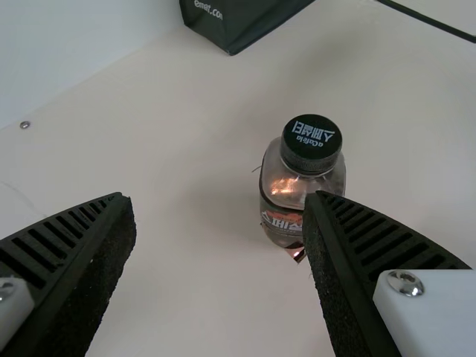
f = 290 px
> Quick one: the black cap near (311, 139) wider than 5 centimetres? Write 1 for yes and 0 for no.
0
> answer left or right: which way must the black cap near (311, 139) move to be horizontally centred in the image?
left
